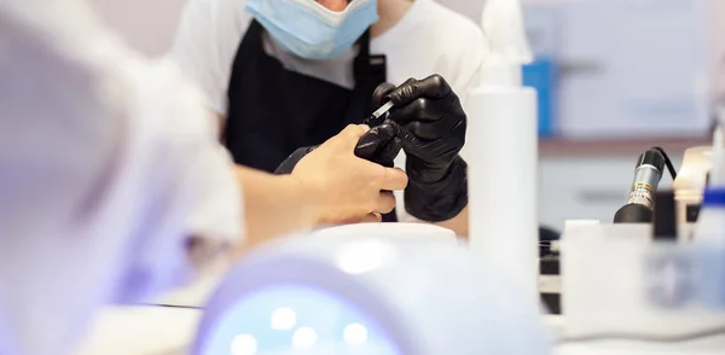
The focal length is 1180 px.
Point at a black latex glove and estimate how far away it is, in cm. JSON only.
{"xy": [429, 145], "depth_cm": 133.7}
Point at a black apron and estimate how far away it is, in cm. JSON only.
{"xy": [291, 103], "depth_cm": 163.9}
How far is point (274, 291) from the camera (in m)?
0.806
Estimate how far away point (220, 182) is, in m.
0.819
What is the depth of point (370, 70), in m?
1.568
